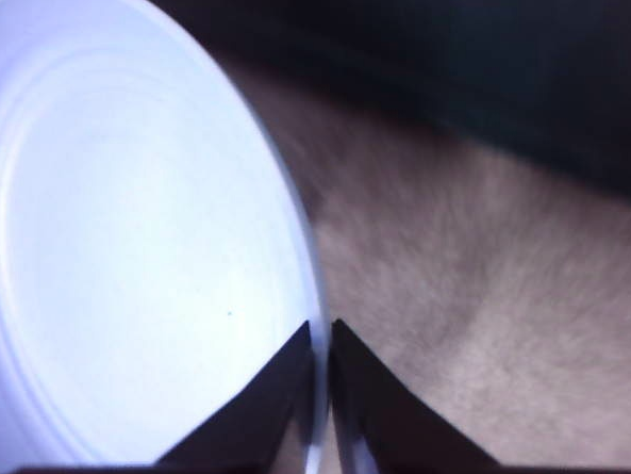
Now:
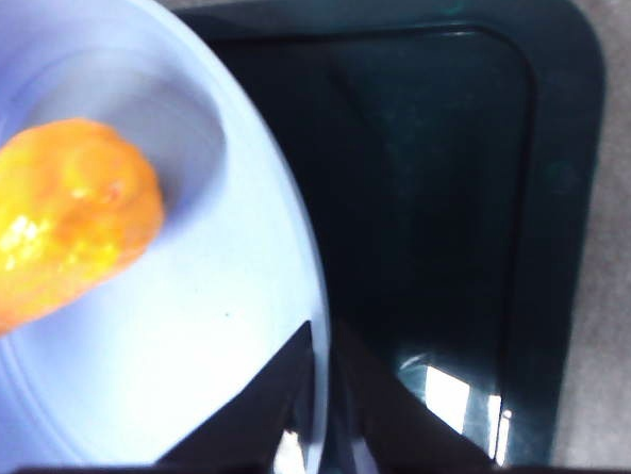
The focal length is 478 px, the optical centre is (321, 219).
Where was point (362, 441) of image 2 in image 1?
on the gripper
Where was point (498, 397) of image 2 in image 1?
out of view
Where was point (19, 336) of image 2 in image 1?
out of view
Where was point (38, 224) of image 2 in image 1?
out of view
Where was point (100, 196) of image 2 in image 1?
out of view
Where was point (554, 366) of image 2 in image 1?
out of view
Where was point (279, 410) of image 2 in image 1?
on the gripper
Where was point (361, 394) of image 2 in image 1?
on the gripper
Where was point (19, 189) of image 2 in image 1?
out of view
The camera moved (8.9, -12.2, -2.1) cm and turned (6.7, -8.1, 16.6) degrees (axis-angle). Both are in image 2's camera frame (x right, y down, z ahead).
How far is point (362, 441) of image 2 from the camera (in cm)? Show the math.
In image 1: it moves with the camera, so can't triangulate
Estimated depth: about 7.7 cm
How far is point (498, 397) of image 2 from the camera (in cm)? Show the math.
In image 1: out of view, so can't triangulate
Estimated depth: about 11.9 cm
